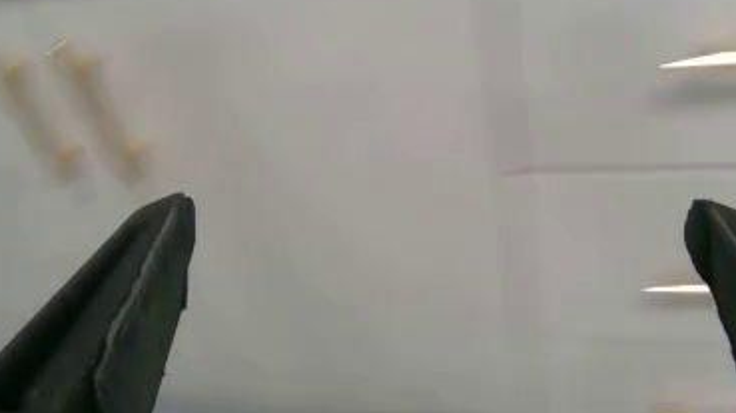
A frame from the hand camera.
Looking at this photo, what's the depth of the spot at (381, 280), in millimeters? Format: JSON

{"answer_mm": 710}

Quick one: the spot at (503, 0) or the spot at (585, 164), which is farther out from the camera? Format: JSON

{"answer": "spot at (585, 164)"}

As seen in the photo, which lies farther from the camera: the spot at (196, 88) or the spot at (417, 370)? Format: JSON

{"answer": "spot at (417, 370)"}

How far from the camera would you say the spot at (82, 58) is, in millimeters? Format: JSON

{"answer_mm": 600}

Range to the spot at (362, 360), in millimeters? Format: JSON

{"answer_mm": 823}

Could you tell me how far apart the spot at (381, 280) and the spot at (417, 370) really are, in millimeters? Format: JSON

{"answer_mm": 167}

